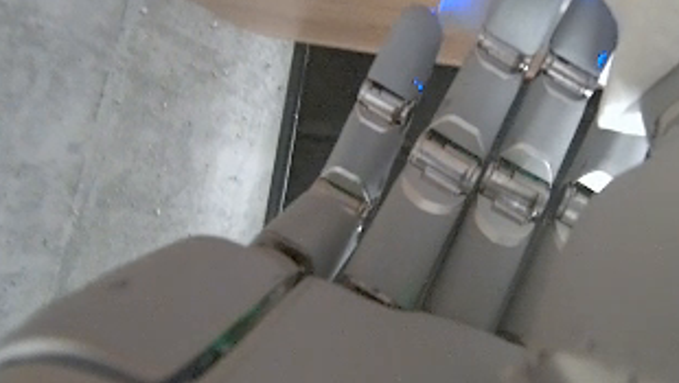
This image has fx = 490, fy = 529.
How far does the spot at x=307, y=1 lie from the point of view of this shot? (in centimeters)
51.4 cm
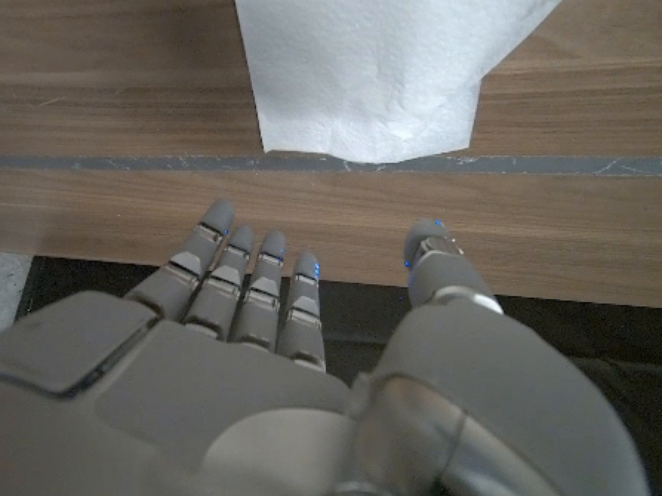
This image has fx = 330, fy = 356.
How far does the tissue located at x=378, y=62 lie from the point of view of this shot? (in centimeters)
19.1 cm
